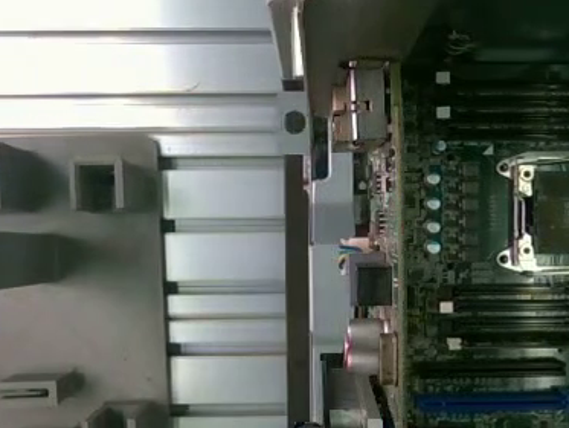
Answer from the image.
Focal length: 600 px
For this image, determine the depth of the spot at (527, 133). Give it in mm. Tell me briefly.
The range from the camera to the spot at (527, 133) is 360 millimetres.
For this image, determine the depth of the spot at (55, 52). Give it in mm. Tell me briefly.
The range from the camera to the spot at (55, 52) is 400 millimetres.
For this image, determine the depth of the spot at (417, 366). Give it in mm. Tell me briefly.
The range from the camera to the spot at (417, 366) is 358 millimetres.
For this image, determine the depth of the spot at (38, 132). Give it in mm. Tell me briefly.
The range from the camera to the spot at (38, 132) is 398 millimetres.
